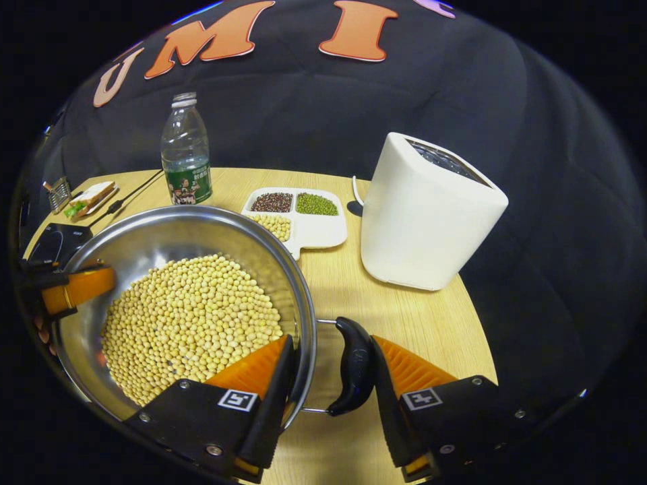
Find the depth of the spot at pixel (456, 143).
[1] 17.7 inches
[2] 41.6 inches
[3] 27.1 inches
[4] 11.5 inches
1
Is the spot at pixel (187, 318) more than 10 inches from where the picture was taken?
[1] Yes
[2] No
2
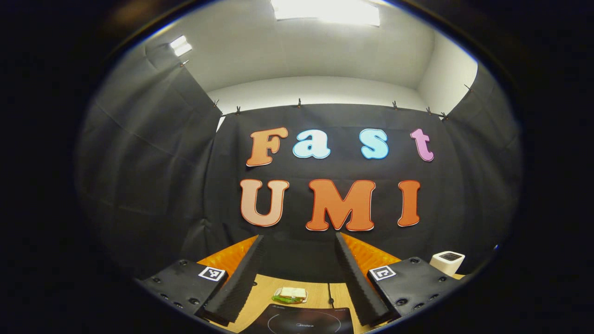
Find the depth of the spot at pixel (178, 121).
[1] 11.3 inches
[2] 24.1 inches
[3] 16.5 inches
2
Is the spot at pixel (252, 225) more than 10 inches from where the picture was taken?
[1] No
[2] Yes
2
